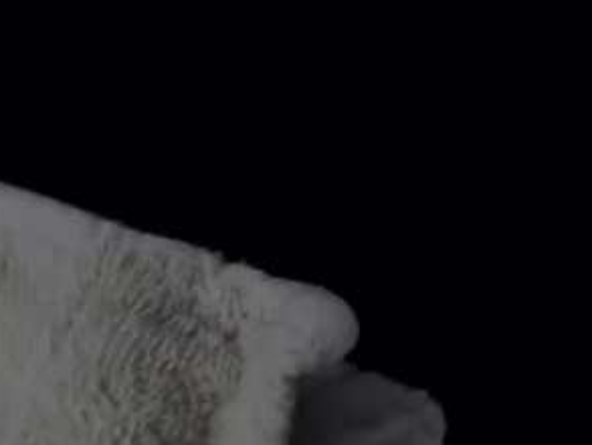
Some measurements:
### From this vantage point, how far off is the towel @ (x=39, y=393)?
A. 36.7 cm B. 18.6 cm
B. 18.6 cm

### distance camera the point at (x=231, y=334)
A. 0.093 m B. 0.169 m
B. 0.169 m

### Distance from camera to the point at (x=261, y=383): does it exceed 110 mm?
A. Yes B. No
A. Yes

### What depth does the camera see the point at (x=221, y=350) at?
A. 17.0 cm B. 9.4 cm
A. 17.0 cm

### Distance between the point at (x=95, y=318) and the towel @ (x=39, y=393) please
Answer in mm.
17 mm

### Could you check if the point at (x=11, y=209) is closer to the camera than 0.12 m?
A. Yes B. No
B. No

